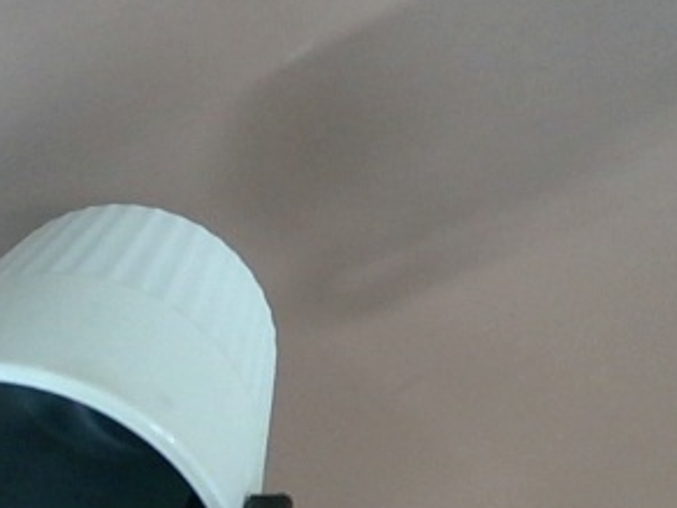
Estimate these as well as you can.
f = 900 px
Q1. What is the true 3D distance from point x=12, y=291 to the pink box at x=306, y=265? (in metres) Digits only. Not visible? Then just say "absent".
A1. absent

